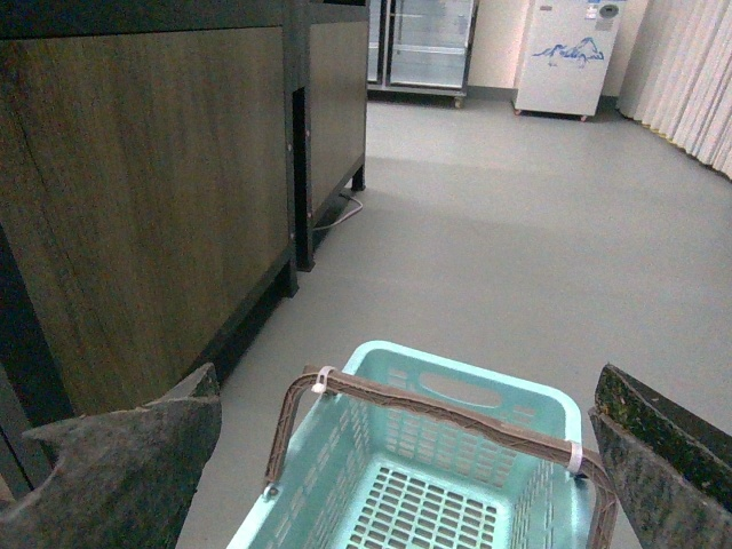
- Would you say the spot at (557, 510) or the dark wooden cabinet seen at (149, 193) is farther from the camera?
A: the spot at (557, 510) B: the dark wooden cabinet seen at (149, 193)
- B
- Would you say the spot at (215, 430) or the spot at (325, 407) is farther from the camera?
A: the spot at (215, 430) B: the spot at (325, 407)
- B
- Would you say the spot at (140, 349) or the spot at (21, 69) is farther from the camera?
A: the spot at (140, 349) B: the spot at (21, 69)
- A
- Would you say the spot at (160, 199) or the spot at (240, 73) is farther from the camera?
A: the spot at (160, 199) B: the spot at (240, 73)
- B
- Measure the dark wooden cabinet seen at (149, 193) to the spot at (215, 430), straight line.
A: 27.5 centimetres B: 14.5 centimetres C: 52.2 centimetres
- C
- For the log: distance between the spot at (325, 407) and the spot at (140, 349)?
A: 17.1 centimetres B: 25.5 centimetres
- B
